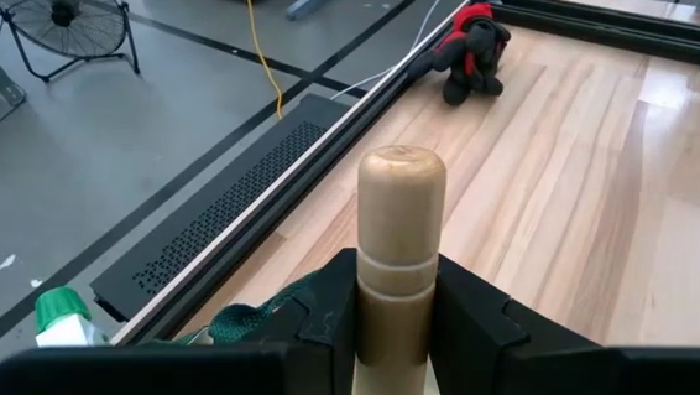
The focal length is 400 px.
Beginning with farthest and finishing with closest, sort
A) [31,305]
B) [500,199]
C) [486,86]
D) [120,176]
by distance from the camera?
1. [120,176]
2. [31,305]
3. [486,86]
4. [500,199]

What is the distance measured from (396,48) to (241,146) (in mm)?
1090

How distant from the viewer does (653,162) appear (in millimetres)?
401

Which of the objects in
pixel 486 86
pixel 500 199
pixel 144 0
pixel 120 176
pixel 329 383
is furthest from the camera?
pixel 144 0

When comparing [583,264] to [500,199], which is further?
[500,199]

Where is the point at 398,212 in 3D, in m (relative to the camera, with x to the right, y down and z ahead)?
(0.009, 0.003, 0.074)

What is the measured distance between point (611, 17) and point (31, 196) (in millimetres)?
2015

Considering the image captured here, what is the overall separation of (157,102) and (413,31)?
1.497m

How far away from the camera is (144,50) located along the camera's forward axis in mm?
2419

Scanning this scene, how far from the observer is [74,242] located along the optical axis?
4.827ft

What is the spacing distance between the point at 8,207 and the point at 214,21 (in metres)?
1.639

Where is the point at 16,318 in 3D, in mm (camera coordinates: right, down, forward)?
(-1069, 389, 1277)

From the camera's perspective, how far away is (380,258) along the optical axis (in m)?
0.079

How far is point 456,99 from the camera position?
472mm

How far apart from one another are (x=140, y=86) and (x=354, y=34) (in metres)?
1.246

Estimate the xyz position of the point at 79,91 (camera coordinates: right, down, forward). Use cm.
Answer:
(-145.5, -57.2, 215.2)

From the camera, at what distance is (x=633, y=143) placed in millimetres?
422

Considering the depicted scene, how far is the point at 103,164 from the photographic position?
1754mm

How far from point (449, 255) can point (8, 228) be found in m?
1.840

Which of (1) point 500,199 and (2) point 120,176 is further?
(2) point 120,176

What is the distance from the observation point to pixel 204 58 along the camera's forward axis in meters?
2.306

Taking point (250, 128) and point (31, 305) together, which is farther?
point (250, 128)

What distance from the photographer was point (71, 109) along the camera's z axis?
2041 mm
